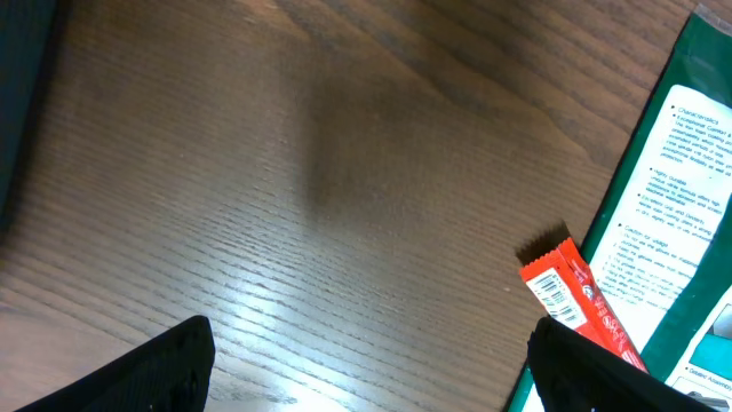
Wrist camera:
Input: Determine if the end effector, advanced 6.2 cm along its pointing direction, would still be short of the green packet at pixel 657,247. Yes or no?
Output: yes
Input: Does the green packet at pixel 657,247 appear on the right-hand side relative to the gripper? Yes or no?
Output: yes
